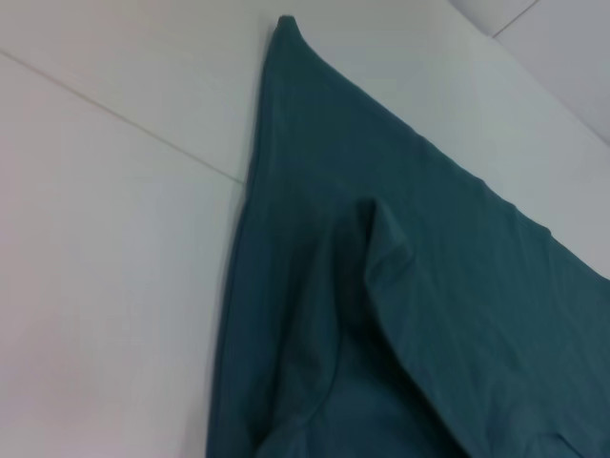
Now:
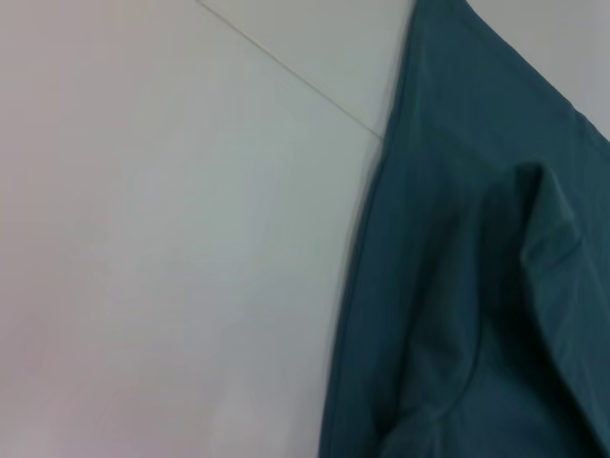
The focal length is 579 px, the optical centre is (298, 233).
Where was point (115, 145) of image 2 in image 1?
out of view
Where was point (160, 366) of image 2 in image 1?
[51, 417]
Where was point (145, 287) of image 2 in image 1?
[30, 349]
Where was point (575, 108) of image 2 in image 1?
[416, 132]
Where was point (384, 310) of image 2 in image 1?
[253, 338]
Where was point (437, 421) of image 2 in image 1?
[304, 426]
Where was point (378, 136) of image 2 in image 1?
[241, 183]
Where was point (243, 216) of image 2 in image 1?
[119, 271]
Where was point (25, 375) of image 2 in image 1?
out of view
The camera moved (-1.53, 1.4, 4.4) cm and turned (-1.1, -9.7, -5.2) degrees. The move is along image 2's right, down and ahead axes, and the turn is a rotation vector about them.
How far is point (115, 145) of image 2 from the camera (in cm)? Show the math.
Same point in image 1: out of view, so can't triangulate
Depth ≈ 22.0 cm
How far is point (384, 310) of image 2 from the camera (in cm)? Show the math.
Same point in image 1: (253, 338)
Lens distortion: small
Corrected for the turn = (253, 338) rotated by (1.1, 9.7, 5.2) degrees = (342, 326)
Parallax in x = 342 - 384 = -42 px
Pixels from centre = 342 - 298 = 44 px
Depth = (focal length × move right - pixels from centre × move ahead) / parallax = (579 × (-1.53) - 44 × 4.4) / (-42) = (-885.87 - 193.6) / (-42) = -1079.47 / (-42) = 25.7 cm
